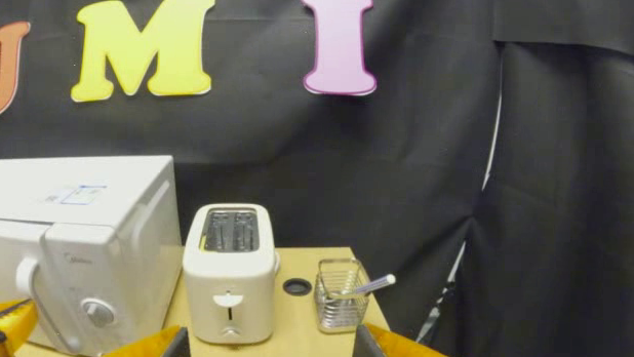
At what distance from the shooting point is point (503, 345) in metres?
0.704

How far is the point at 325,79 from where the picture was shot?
0.723 metres

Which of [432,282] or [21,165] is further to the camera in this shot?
[432,282]

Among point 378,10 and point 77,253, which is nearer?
point 77,253

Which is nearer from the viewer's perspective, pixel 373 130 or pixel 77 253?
pixel 77 253

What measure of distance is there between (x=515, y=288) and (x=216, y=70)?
3.207ft

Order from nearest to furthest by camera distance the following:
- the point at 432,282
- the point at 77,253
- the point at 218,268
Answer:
the point at 77,253
the point at 218,268
the point at 432,282

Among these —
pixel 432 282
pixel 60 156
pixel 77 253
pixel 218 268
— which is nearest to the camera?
pixel 77 253

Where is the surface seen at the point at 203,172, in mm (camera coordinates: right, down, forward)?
(-270, -18, 750)

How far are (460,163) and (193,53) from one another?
0.749 meters

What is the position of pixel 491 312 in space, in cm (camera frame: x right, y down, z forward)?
(53.1, 41.9, 78.6)

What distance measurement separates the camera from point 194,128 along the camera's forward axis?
28.52 inches

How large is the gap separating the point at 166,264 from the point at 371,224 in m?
0.548

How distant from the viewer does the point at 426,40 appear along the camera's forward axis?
2.418 feet

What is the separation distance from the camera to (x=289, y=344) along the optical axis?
440 millimetres

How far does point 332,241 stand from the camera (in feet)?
2.826

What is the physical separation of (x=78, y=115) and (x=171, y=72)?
27.6 cm

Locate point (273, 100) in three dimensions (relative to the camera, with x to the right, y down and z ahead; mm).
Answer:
(-95, -206, 730)

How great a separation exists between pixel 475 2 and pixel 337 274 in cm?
87.2

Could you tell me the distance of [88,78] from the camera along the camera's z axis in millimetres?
639

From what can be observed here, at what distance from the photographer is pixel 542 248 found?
0.646m

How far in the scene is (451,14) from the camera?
71.9 cm

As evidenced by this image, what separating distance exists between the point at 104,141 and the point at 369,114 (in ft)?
2.164
